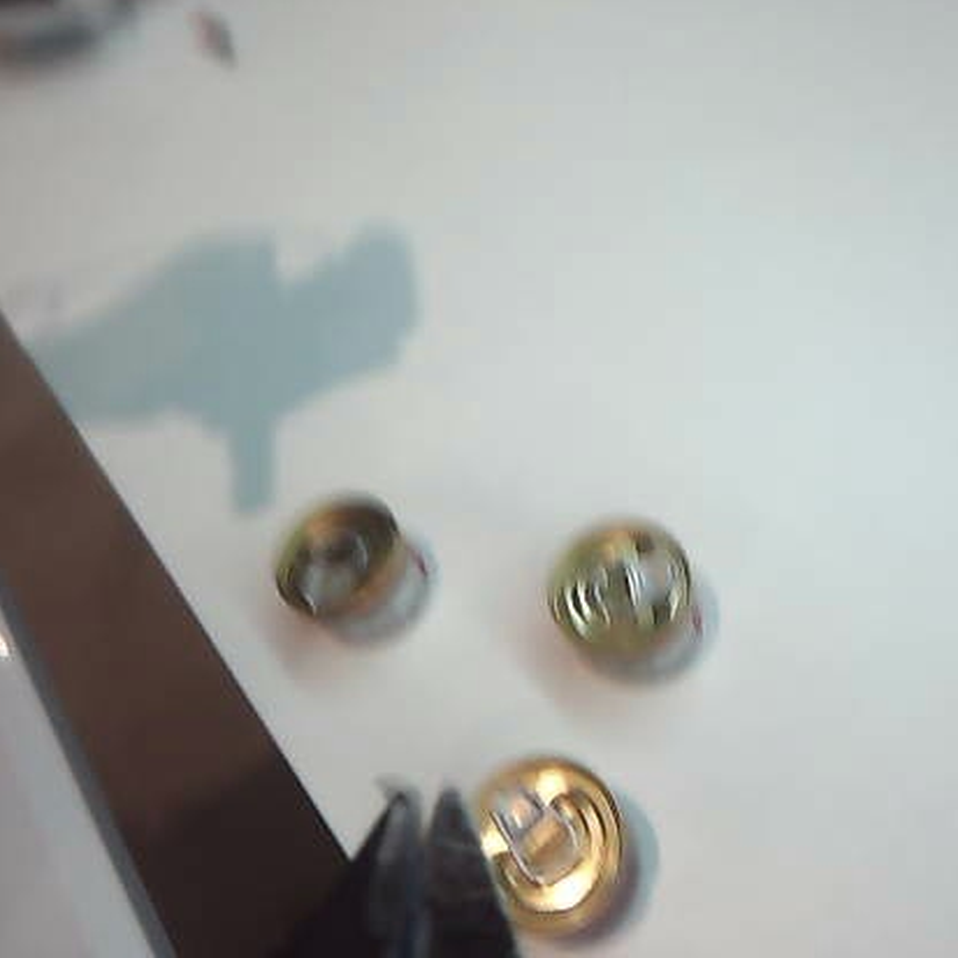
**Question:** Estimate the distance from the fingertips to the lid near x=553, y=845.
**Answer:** Around 26.3 centimetres to the lid near x=553, y=845.

